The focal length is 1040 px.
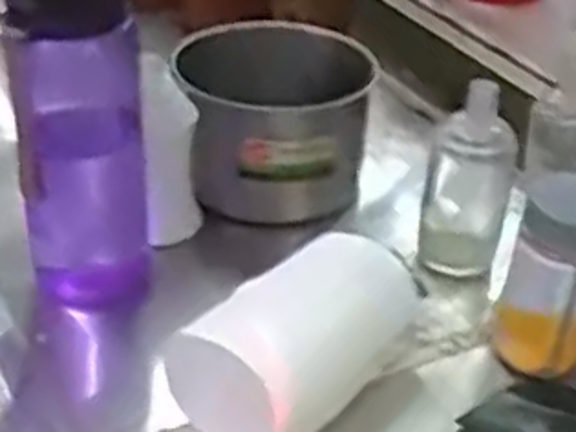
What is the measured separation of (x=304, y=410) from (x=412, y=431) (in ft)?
0.422

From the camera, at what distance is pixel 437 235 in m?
0.678

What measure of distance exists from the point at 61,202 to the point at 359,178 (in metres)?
0.232

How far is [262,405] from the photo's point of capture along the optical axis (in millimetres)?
509

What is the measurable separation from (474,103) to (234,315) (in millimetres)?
214

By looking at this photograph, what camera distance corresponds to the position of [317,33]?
0.716 meters

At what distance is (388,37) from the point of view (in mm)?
931

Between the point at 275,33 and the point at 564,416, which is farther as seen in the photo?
the point at 275,33

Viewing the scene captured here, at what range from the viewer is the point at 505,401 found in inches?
21.87

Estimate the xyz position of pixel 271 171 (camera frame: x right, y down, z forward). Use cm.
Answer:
(-1.1, -2.9, 68.5)

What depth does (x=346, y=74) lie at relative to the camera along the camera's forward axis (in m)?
0.719

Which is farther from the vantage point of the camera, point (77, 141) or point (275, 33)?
point (275, 33)

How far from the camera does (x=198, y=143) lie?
0.697 meters

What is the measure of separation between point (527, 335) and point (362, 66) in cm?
23.7

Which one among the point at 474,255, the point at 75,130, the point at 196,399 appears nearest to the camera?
the point at 196,399

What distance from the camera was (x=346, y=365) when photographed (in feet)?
1.762

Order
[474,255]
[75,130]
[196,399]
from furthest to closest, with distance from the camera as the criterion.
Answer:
[474,255]
[75,130]
[196,399]

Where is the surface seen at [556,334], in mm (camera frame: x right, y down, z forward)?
(147, 64, 565)

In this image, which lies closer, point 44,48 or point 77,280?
point 44,48

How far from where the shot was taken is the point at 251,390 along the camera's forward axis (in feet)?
1.682

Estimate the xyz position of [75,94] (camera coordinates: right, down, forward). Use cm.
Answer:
(-11.4, -6.6, 56.4)

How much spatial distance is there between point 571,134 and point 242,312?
0.895 feet

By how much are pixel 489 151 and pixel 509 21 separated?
0.417 metres
